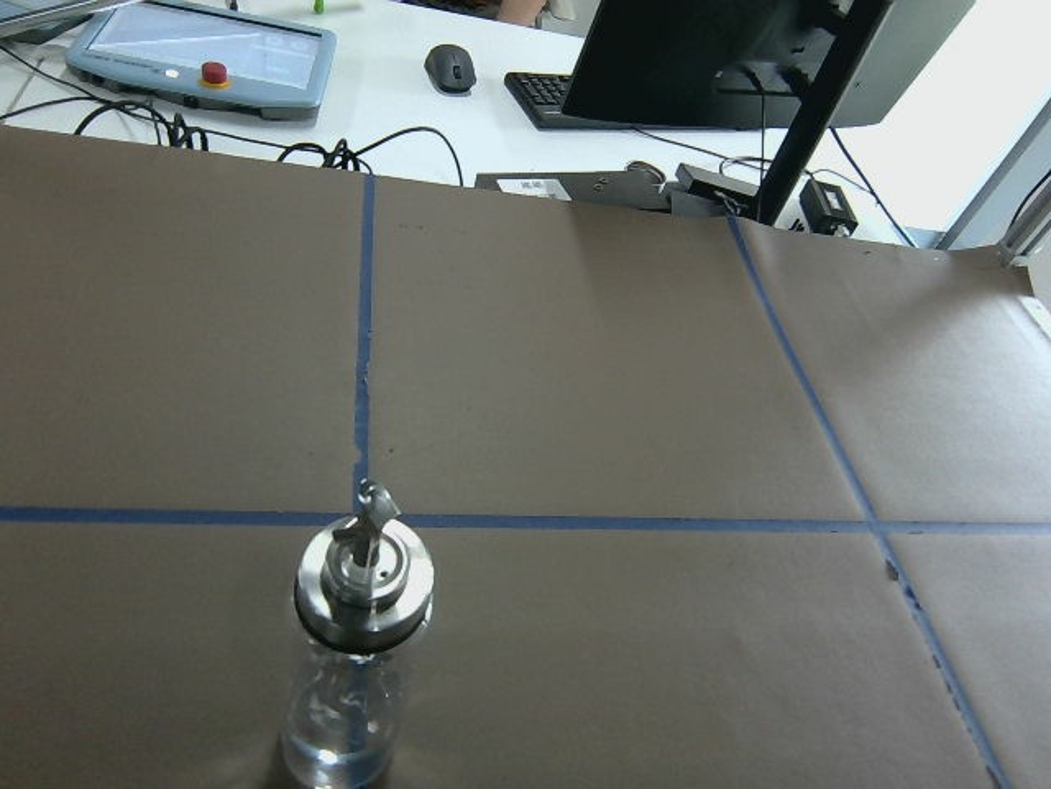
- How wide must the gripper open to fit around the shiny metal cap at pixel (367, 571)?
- 2.1 in
